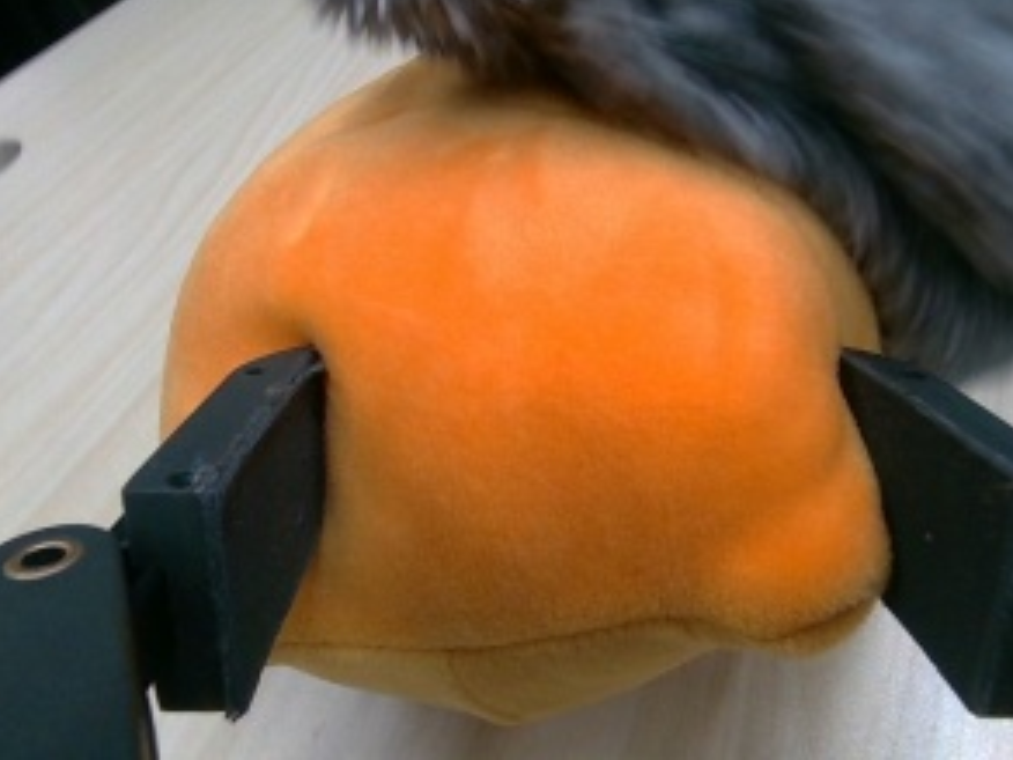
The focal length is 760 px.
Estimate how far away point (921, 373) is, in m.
0.084
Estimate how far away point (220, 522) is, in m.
0.063
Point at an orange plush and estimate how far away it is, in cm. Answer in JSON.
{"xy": [574, 303], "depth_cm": 7.5}
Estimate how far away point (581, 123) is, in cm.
9.2
